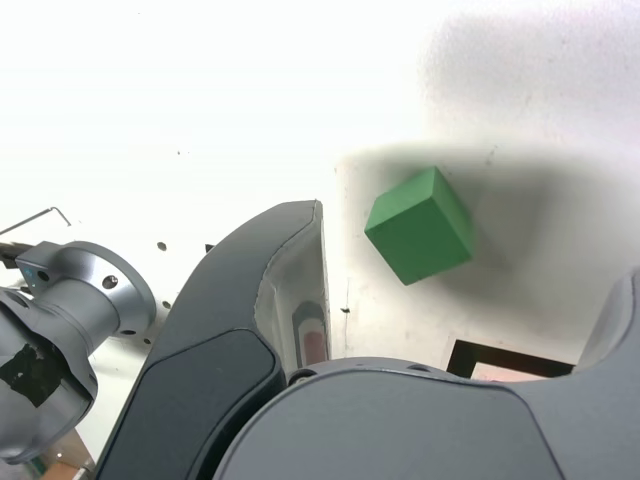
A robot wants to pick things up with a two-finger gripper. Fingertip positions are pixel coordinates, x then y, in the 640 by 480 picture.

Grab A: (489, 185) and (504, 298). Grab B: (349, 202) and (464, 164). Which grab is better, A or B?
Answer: B

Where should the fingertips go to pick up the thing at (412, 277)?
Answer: [[354, 208], [490, 228]]

